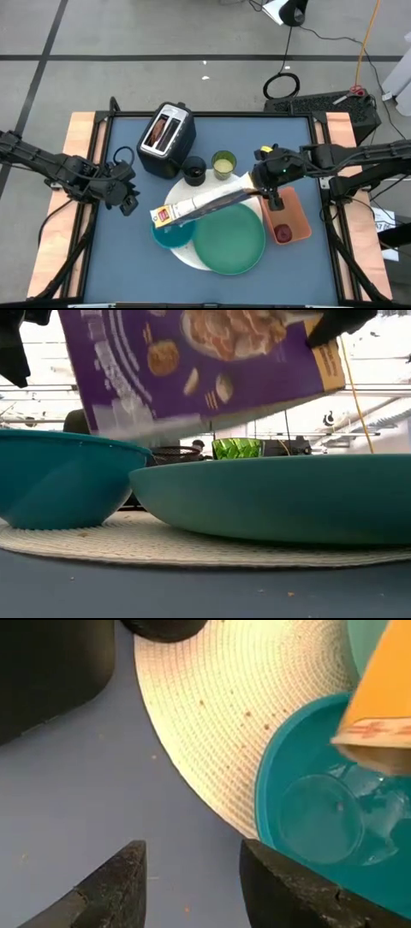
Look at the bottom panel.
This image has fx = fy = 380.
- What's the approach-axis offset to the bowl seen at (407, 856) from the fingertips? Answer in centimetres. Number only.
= 13.6
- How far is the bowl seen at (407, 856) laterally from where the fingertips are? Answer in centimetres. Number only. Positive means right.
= +16.0
